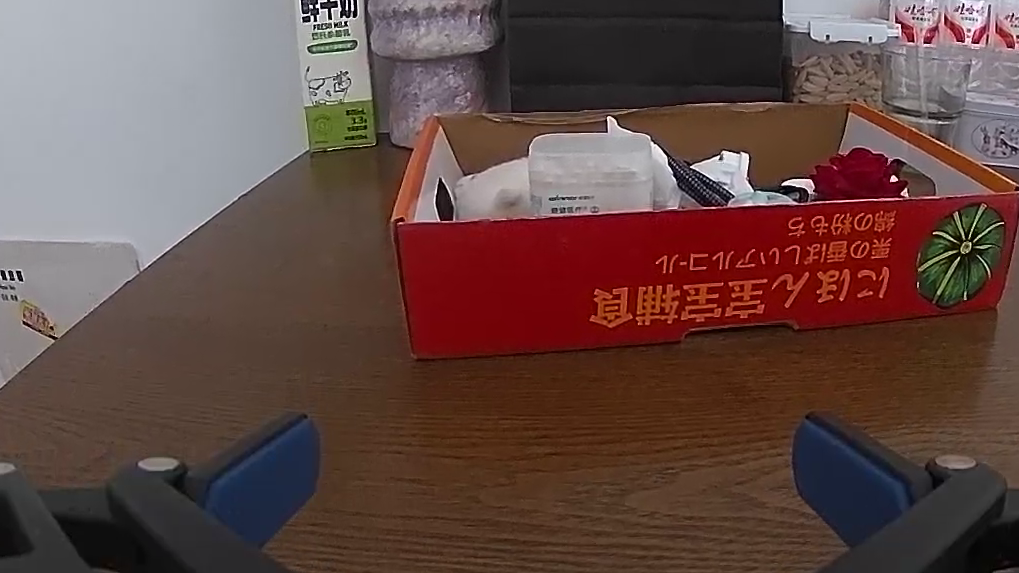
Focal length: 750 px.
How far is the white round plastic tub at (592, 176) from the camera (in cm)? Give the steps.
True size ≈ 6.5 cm
Edges: (529, 175), (653, 170)
Apparent size = √((653 − 529)² + (175 − 170)²) = 124 px
Depth = focal length × true size ÷ apparent size = 750 × 6.5 ÷ 124 = 39.3 cm
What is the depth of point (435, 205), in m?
0.422
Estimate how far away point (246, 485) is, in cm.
10.6
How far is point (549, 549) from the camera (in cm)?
23.8
